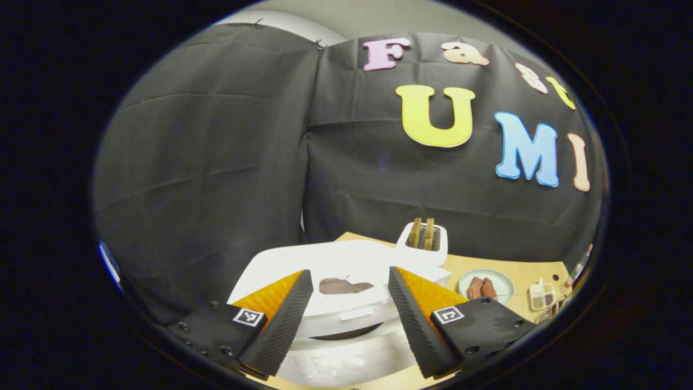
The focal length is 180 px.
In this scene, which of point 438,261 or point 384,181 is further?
point 384,181

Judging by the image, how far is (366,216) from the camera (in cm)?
81.5

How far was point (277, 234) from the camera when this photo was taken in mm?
843

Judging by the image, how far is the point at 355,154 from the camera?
2.540 feet

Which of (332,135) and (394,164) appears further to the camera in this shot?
(332,135)

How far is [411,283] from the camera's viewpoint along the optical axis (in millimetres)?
113

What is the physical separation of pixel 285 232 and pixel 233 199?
0.355 meters

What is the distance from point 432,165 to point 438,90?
40.1 centimetres

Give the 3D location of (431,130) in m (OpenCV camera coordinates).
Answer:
(0.343, -0.303, 0.591)

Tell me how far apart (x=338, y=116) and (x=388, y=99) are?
0.273m

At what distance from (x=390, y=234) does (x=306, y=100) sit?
93.2 centimetres

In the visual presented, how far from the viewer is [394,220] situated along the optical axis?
75.0cm

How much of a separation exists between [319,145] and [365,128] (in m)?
0.270

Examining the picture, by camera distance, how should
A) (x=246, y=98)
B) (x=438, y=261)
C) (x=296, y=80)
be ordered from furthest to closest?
1. (x=296, y=80)
2. (x=246, y=98)
3. (x=438, y=261)

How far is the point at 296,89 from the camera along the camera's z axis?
75.5 cm

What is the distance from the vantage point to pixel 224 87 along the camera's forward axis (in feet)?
1.529

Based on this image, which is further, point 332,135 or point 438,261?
point 332,135

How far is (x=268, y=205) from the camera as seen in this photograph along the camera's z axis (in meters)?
0.785

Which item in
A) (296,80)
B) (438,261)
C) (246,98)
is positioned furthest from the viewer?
(296,80)

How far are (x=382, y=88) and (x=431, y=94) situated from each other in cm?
24.0

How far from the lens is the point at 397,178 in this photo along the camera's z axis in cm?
70.4

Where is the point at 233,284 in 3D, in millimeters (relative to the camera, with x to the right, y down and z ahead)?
(-596, 521, 652)

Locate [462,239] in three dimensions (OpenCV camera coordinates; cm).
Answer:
(50.1, 21.0, 60.4)
